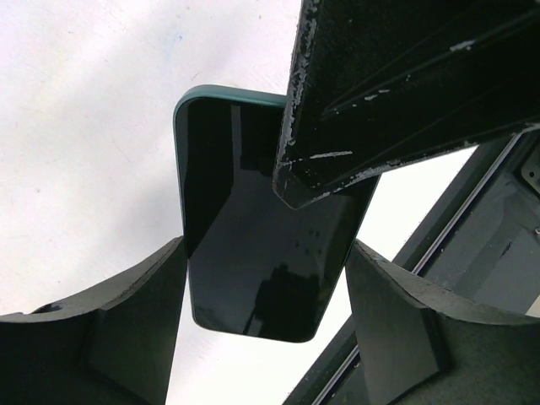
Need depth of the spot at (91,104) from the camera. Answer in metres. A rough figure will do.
Roughly 0.29 m from the viewpoint.
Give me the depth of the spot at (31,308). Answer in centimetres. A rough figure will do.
The camera is 29 cm from the spot at (31,308).
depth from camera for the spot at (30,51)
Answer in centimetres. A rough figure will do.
It's roughly 28 cm from the lens.
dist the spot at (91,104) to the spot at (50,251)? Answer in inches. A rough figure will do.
Around 5 in, point to point.
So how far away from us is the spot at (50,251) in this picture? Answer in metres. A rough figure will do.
Its depth is about 0.29 m.
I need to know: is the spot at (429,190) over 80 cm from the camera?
No.
